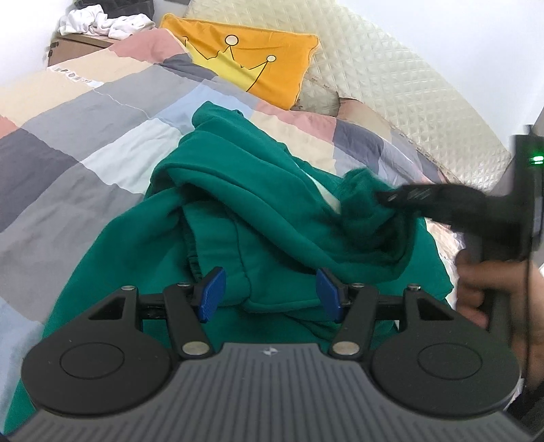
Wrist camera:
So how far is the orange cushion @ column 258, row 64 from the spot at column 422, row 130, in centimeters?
Roughly 76.3 centimeters in a straight line.
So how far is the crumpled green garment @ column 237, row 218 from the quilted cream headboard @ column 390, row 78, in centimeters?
Roughly 102.9 centimeters in a straight line.
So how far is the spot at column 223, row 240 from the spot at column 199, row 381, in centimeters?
Roughly 16.2 centimeters in a straight line.
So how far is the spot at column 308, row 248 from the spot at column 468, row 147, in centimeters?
Roughly 125.8 centimeters in a straight line.
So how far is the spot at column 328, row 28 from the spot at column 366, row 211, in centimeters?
Roughly 95.2 centimeters in a straight line.
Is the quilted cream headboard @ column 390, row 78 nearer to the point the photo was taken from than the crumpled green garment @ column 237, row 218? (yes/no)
no
